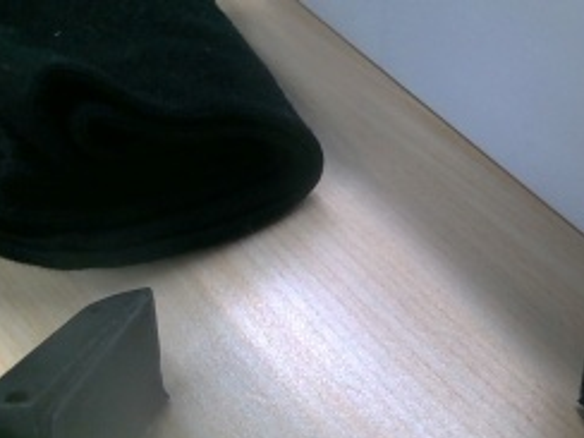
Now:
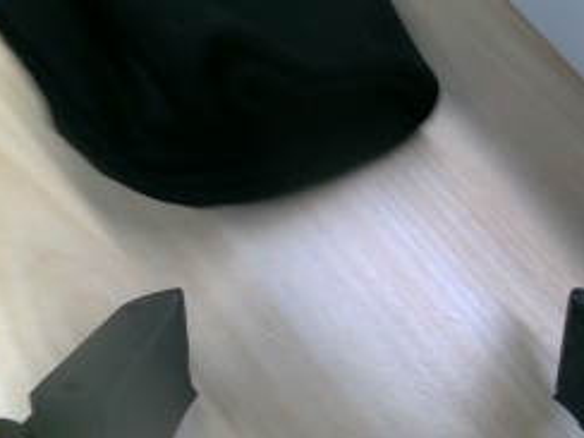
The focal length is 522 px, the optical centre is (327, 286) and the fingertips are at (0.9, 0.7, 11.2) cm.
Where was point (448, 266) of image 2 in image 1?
[345, 330]
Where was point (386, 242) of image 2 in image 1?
[276, 307]
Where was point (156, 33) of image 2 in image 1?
out of view
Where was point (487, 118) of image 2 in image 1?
[382, 183]
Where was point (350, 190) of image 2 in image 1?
[238, 256]
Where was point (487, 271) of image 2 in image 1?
[387, 333]
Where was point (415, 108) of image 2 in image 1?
[303, 170]
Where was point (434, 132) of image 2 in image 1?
[329, 199]
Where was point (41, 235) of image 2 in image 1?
out of view
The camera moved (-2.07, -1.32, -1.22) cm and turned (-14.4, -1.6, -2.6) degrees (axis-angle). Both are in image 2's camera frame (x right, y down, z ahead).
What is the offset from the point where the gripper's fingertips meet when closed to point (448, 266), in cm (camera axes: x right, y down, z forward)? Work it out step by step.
Same point in image 1: (345, 330)
Lens distortion: small
Without the rotation = (345, 330) rotated by (14.4, 1.6, 2.6) degrees = (361, 199)
Parallax in x = 361 - 448 = -87 px
Pixels from centre = 361 - 327 = 34 px
Depth = (focal length * move right - pixels from centre * move ahead) / parallax = (522 * (-2.07) - 34 * (-1.22)) / (-87) = (-1080.54 - (-41.48)) / (-87) = -1039.06 / (-87) = 11.9 cm
Right of the camera = (x - centre x) * depth / focal length = (448 - 327) * 11.9 / 522 = 2.8 cm
Down from the camera = (y - centre y) * depth / focal length = (266 - 286) * 11.9 / 522 = -0.5 cm
From the fingertips = (right, down, depth) - fingertips = (2.8, -0.5, 11.9) - (0.9, 0.7, 11.2) = (1.9, -1.2, 0.7) cm
Would closing now pinch that exact spot? maybe
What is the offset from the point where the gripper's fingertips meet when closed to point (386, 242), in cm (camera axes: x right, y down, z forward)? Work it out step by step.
Same point in image 1: (276, 307)
Lens distortion: small
Without the rotation = (276, 307) rotated by (14.4, 1.6, 2.6) degrees = (292, 172)
Parallax in x = 292 - 386 = -94 px
Pixels from centre = 292 - 327 = -35 px
Depth = (focal length * move right - pixels from centre * move ahead) / parallax = (522 * (-2.07) - (-35) * (-1.22)) / (-94) = (-1080.54 - 42.7) / (-94) = -1123.24 / (-94) = 11.9 cm
Right of the camera = (x - centre x) * depth / focal length = (386 - 327) * 11.9 / 522 = 1.3 cm
Down from the camera = (y - centre y) * depth / focal length = (242 - 286) * 11.9 / 522 = -1.0 cm
From the fingertips = (right, down, depth) - fingertips = (1.3, -1.0, 11.9) - (0.9, 0.7, 11.2) = (0.4, -1.7, 0.7) cm
Would closing now pinch that exact spot? maybe
